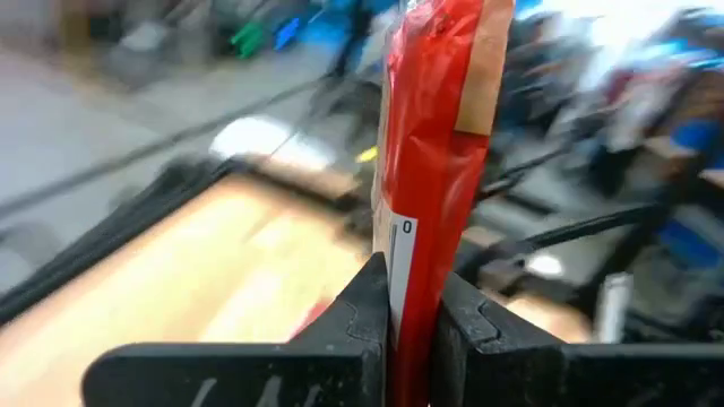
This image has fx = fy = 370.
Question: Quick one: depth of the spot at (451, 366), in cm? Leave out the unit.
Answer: 6.7

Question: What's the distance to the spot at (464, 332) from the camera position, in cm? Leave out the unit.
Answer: 6.1

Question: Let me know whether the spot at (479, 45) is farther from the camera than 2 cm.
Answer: yes

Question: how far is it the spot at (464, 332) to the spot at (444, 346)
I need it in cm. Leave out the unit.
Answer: 1.1

